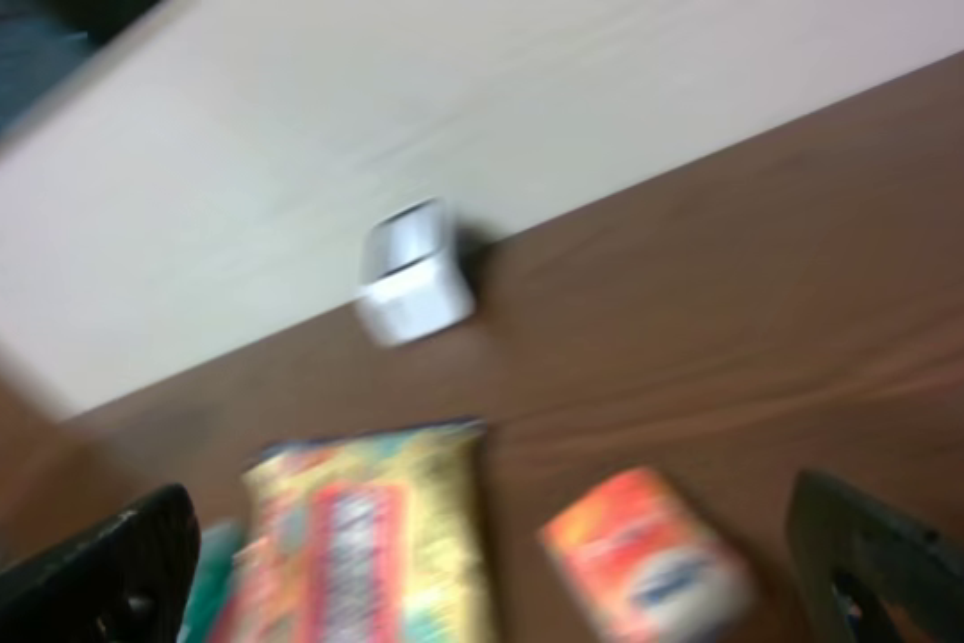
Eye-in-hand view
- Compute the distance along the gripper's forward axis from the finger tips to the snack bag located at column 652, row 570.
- 89 millimetres
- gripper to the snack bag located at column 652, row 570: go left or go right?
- right
